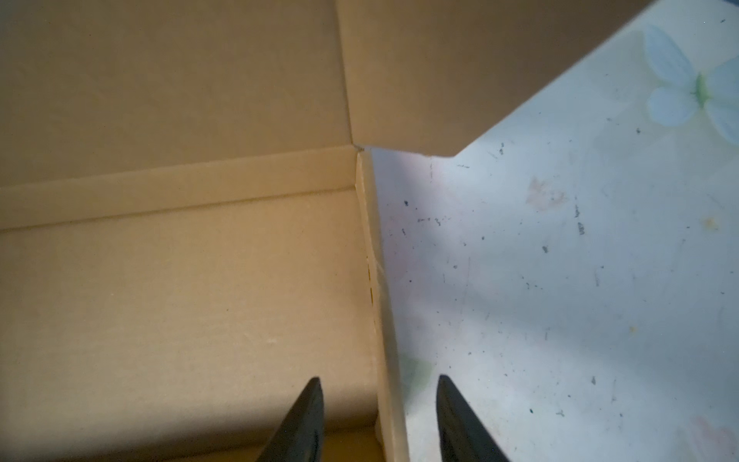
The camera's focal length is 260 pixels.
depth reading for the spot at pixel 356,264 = 18.5 centimeters
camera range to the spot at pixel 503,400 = 17.9 centimeters
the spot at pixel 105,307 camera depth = 17.3 centimeters
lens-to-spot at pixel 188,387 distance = 16.9 centimeters
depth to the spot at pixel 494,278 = 19.0 centimeters
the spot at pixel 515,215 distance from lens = 19.6 centimeters
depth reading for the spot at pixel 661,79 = 21.6 centimeters
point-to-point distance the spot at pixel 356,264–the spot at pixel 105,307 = 17.0 centimeters
